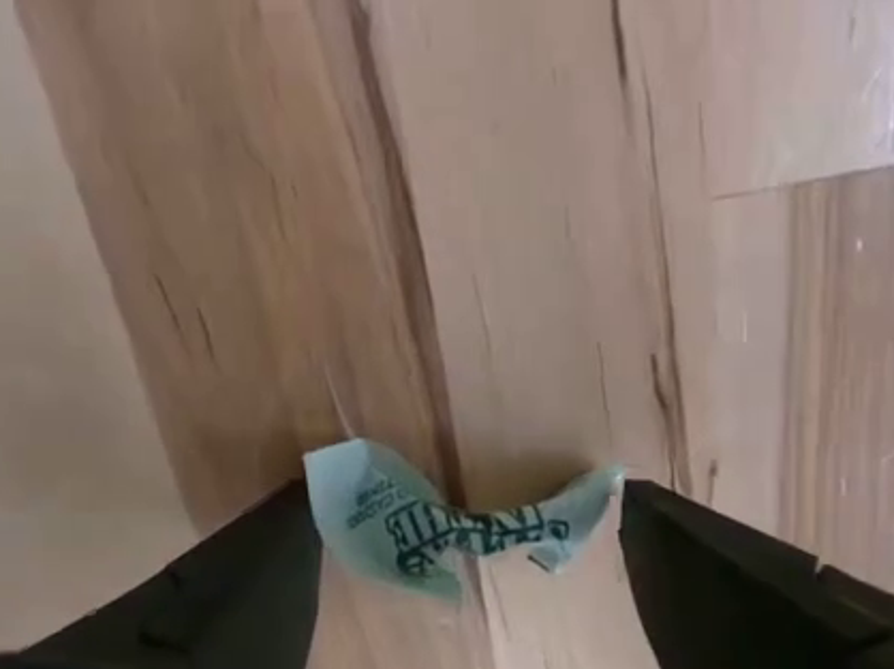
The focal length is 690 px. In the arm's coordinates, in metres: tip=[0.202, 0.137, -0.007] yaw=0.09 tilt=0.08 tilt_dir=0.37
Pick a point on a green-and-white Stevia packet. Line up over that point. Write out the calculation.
Green-and-white Stevia packet: pixel (392, 531)
Spot straight below the gripper: (482, 505)
Error right in the image ≈ -0.014 m
Error up in the image ≈ -0.002 m
Image right, in the arm's axes = (cos(yaw), sin(yaw)) = (cos(0.09), sin(0.09)) = (0.996, 0.090)
Image up, in the arm's axes = (-sin(yaw), cos(yaw)) = (-0.090, 0.996)
Move = error right × image right + error up × image up = -0.014 × (0.996, 0.090) + (-0.002) × (-0.090, 0.996) = (-0.014, -0.003) m
Target = tip + move = (0.202, 0.137) + (-0.014, -0.003) = (0.188, 0.134) m
Distance to move = √((-0.014)² + (-0.003)²) = 0.014 m
Lined up to begin with (within 0.02 m)? 0.014 < 0.02, so yes
